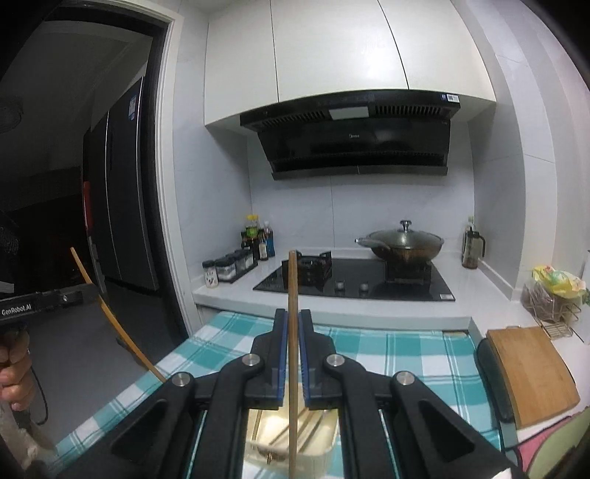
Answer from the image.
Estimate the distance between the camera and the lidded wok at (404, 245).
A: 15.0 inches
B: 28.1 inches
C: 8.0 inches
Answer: B
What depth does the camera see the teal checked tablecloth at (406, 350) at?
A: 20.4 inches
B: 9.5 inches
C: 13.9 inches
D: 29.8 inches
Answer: A
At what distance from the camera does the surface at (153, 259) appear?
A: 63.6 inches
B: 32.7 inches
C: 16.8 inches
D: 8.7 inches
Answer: B
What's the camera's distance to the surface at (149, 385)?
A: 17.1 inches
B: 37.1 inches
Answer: A
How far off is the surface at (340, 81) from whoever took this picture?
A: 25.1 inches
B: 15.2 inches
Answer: A
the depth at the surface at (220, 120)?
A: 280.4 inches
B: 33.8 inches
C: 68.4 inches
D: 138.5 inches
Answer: B
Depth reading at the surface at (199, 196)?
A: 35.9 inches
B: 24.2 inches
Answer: A
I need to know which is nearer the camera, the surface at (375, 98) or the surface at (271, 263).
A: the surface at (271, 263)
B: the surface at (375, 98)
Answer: B
